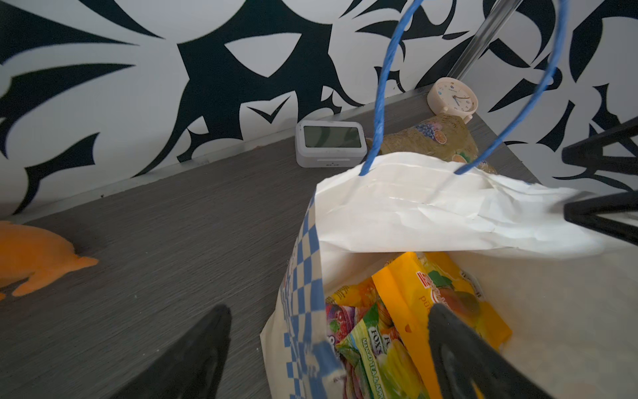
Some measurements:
(1) does the white digital clock @ <329, 142> fall within 83 centimetres of gripper tips
Answer yes or no.
Solution: Yes.
(2) how far till the fingertips are even with the yellow-orange mango packet @ <422, 280>
Round it. Spell it out.
Solution: Eleven centimetres.
(3) side-to-side offset of the yellow-orange mango packet @ <422, 280> from fingertips
Round it. Spell it out.
Solution: Right: eleven centimetres.
